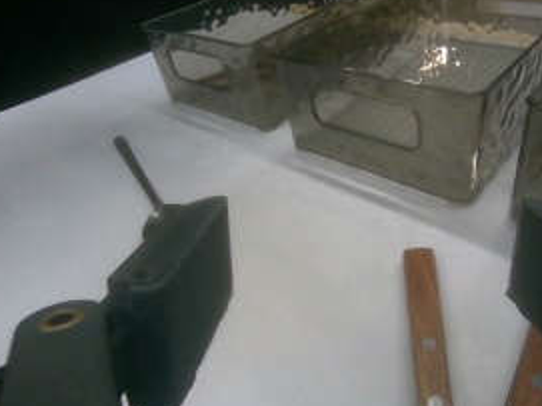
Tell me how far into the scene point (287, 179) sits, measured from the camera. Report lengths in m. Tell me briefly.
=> About 0.318 metres.
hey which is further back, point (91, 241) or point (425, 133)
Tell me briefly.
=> Point (91, 241) is the more distant one.
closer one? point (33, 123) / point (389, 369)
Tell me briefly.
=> The closer one is point (389, 369).
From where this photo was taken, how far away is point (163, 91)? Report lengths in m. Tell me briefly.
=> Somewhere near 0.489 metres.
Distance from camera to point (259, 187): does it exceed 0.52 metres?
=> no
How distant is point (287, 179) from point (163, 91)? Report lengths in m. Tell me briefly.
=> The distance is about 0.237 metres.
